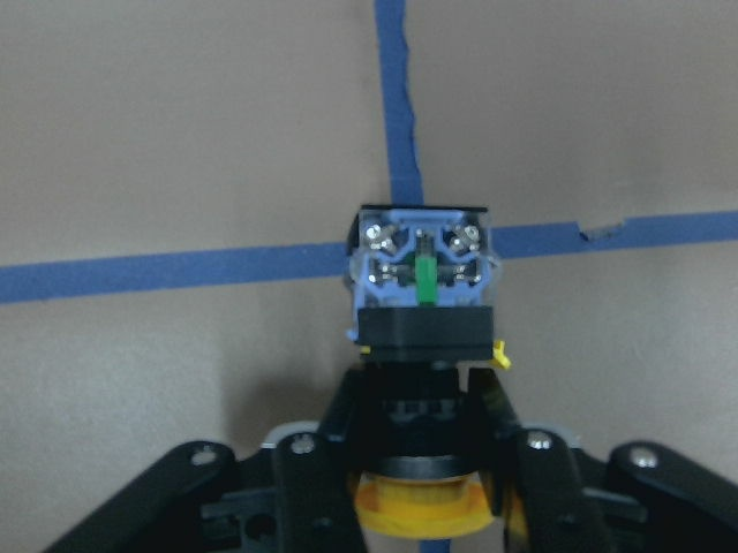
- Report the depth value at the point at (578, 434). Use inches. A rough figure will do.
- The distance from the camera to the point at (578, 434) is 7 inches.
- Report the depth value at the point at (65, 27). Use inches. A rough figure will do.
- The distance from the camera to the point at (65, 27) is 6 inches.
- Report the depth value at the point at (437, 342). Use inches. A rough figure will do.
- The distance from the camera to the point at (437, 342) is 5 inches.
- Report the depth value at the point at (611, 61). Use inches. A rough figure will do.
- The distance from the camera to the point at (611, 61) is 7 inches.
